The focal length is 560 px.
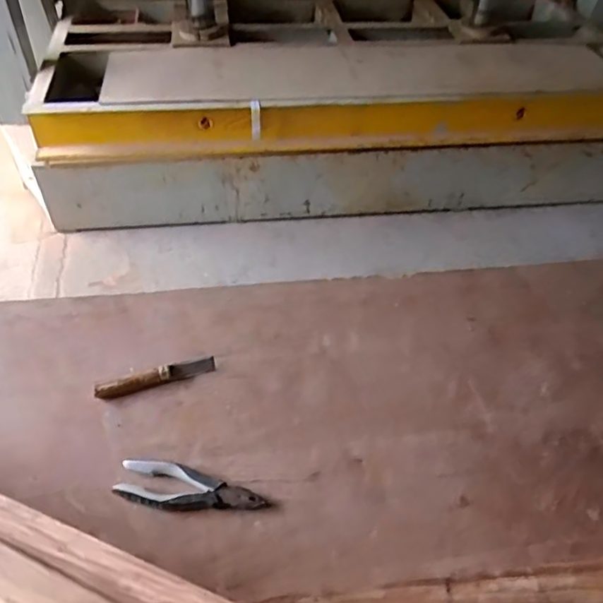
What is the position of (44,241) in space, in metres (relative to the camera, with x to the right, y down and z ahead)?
(-0.939, -0.220, 2.032)

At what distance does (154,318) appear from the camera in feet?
3.019

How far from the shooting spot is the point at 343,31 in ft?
6.960

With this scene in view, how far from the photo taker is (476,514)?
741mm

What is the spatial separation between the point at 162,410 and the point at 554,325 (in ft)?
2.145

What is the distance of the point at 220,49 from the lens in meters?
2.012

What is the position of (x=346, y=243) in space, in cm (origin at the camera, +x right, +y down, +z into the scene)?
(17.7, -23.0, 219.8)

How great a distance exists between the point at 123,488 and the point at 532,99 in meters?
1.690

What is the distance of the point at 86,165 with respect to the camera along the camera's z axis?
1.921 metres

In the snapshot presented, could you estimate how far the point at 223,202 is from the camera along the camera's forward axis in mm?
2051

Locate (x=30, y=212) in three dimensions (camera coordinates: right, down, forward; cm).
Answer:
(-102.5, -33.7, 210.3)

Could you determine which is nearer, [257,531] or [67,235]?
[257,531]

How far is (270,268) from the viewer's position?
7.147ft

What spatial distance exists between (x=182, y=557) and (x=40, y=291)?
141.8 centimetres

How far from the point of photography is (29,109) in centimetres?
173.9

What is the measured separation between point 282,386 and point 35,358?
392mm

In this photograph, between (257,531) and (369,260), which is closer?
(257,531)

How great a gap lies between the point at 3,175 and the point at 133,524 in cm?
194.0

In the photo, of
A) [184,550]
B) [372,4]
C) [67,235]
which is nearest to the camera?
[184,550]

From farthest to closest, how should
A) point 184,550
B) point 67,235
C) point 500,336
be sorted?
point 67,235, point 500,336, point 184,550

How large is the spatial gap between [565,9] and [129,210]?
1840 millimetres

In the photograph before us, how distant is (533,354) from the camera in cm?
91.7

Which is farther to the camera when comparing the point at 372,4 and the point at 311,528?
the point at 372,4
